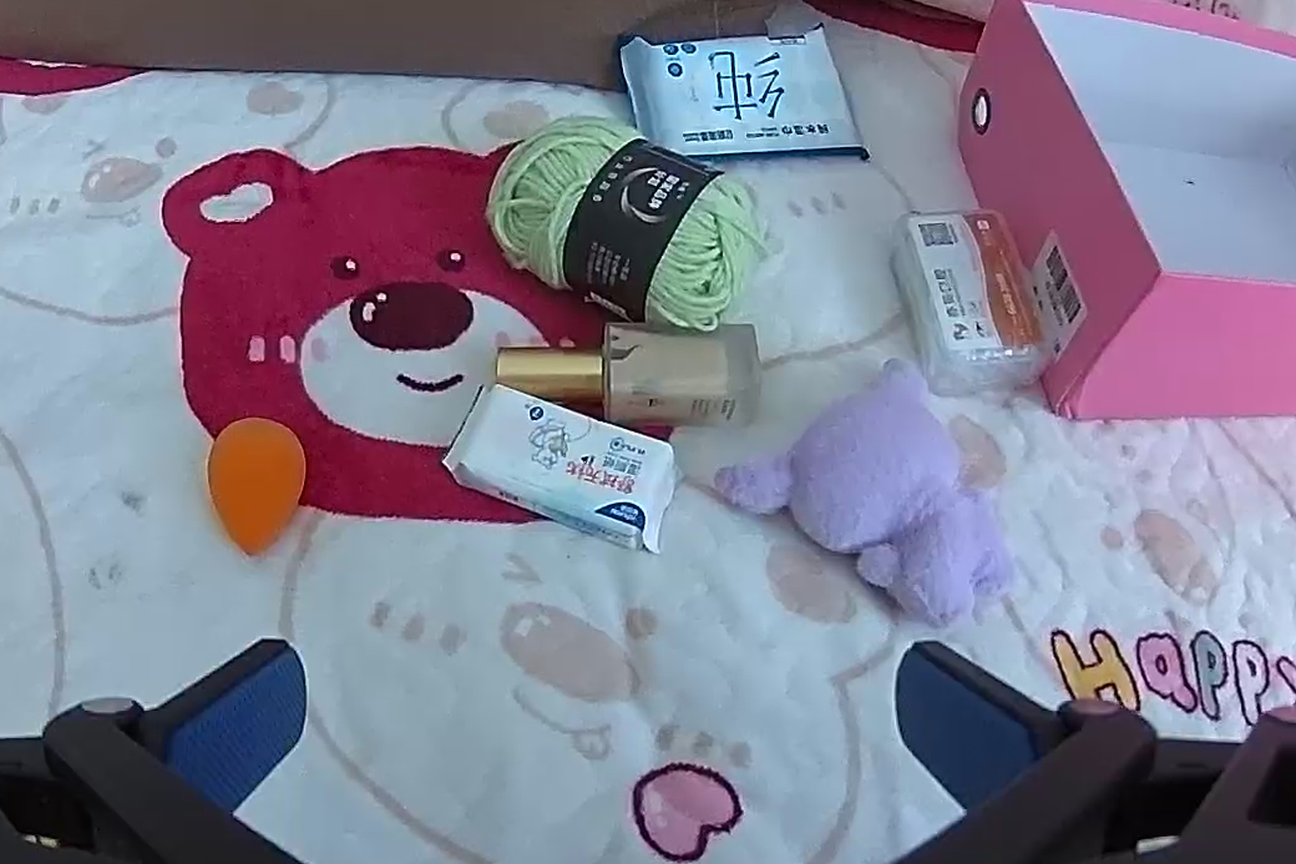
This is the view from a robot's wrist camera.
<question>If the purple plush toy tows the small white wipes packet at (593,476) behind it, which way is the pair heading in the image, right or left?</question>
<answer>Right.</answer>
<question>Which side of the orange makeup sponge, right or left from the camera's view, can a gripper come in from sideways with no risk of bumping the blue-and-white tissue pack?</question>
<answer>Left.</answer>
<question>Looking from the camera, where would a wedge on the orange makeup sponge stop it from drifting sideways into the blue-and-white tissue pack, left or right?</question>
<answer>Right.</answer>
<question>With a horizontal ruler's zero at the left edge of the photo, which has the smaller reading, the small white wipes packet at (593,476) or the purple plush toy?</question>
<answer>The small white wipes packet.</answer>
